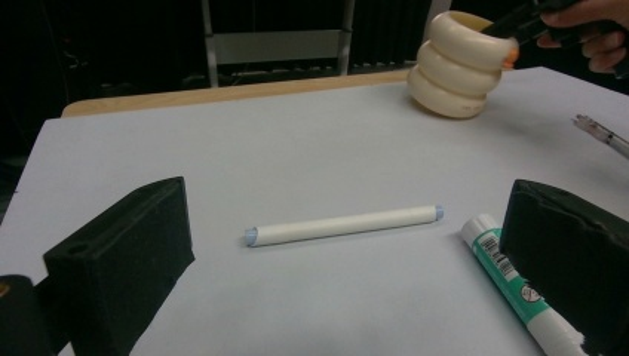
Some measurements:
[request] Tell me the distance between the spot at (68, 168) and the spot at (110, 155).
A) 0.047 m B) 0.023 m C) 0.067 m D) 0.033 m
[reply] D
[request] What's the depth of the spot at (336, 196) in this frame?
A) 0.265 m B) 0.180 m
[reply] A
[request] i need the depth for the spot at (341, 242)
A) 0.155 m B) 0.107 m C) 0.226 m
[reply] C
